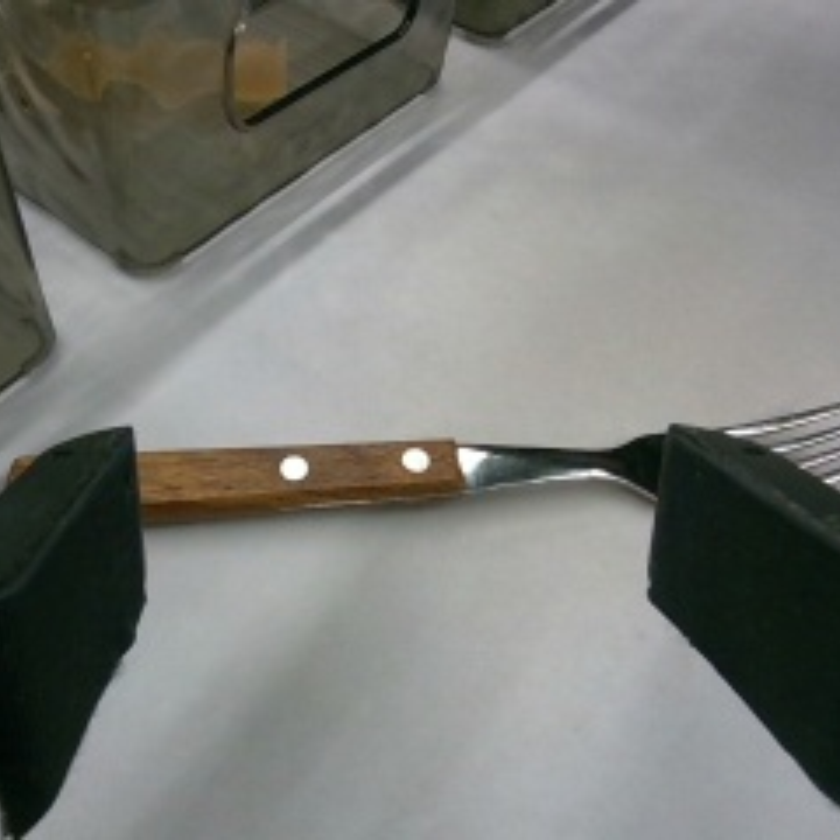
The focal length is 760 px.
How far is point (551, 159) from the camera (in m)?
0.26
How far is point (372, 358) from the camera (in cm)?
20.1
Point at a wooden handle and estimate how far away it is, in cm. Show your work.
Position in the image: (201, 484)
Edges: (299, 445), (302, 508)
Apparent span = sqrt((302 - 299)**2 + (508 - 445)**2) = 63 px
Real span ~ 1.4 cm
Depth = focal length * real span / apparent span = 760 * 1.4 / 63 = 16.9 cm
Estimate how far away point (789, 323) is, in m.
0.22
